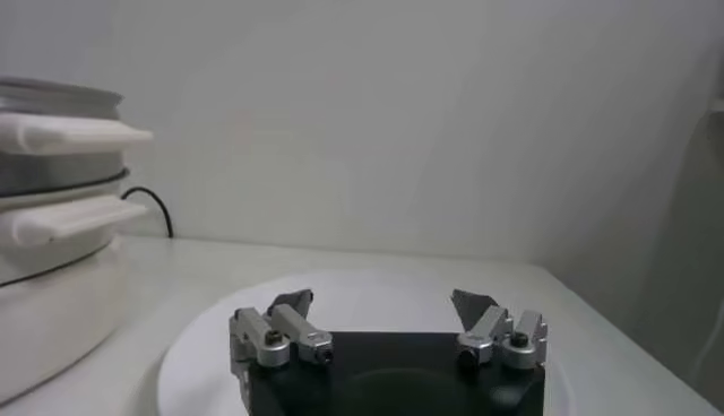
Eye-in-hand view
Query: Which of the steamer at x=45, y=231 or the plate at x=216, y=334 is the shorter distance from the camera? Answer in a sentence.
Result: Depth-wise, of the steamer at x=45, y=231 and the plate at x=216, y=334, the nearer is the steamer.
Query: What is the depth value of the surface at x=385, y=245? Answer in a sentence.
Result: Measured from the camera, the surface at x=385, y=245 is 62.6 cm away.
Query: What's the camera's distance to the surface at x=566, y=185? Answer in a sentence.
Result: Along the camera's viewing axis, the surface at x=566, y=185 is 59.5 cm out.
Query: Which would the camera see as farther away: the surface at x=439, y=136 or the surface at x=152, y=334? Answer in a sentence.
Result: Measured from the camera, the farther of the surface at x=439, y=136 and the surface at x=152, y=334 is the surface at x=439, y=136.
